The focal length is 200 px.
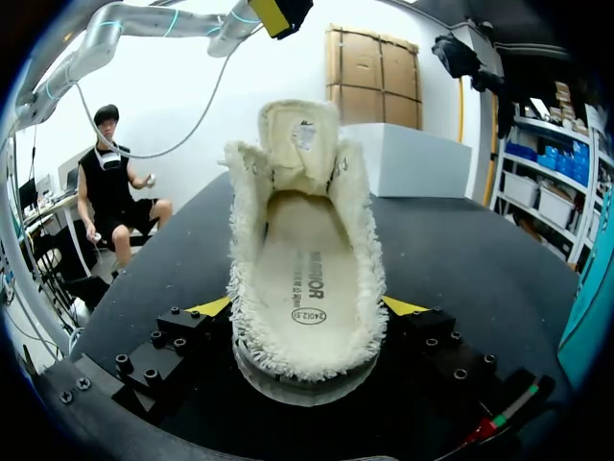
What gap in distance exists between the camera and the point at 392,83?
120.2cm

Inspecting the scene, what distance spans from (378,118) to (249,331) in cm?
161.0

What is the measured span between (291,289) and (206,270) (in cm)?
9.3

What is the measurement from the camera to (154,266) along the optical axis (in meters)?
0.156

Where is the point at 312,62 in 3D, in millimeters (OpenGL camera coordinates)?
(42, 1279, -1198)

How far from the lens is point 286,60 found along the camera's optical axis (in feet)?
3.839

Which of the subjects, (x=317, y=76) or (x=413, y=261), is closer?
(x=413, y=261)

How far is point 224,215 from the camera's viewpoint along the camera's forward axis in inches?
10.89

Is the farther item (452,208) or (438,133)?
(438,133)

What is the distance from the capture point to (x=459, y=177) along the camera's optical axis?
387mm

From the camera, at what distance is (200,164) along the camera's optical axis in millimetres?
1414

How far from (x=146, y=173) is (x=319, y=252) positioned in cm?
193.6

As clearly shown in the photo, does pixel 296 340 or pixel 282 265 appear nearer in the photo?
pixel 296 340

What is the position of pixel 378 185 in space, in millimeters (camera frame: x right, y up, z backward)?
(137, 79, -366)

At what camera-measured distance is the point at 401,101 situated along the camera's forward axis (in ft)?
4.154

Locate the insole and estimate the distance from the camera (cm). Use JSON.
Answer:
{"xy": [300, 273], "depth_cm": 12.6}

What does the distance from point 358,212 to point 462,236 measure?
0.749 feet

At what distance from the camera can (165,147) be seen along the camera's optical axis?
1296 millimetres
